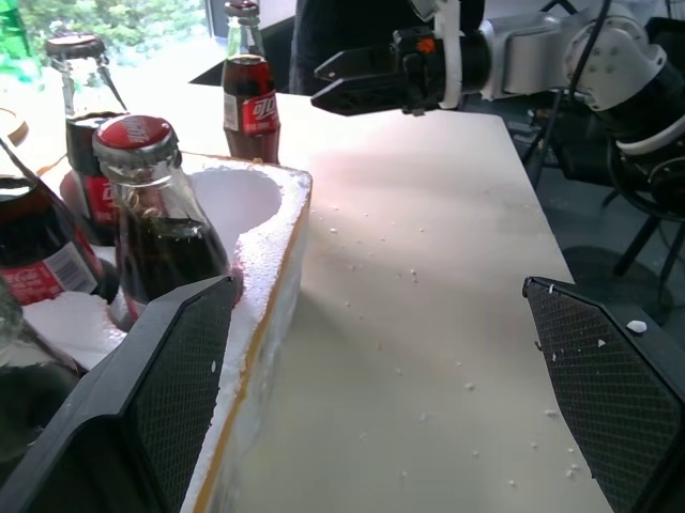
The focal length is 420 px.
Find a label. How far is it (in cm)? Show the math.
Pixel: (99, 187)
Opposite edges: (96, 177), (105, 225)
Span in pixels = sqrt((105 - 96)**2 + (225 - 177)**2) = 49 px
Real span ~ 2.8 cm
Distance = focal length * real span / span in pixels = 420 * 2.8 / 49 = 24.0 cm
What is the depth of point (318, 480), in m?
0.226
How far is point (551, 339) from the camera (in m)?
0.091
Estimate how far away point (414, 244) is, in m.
0.392
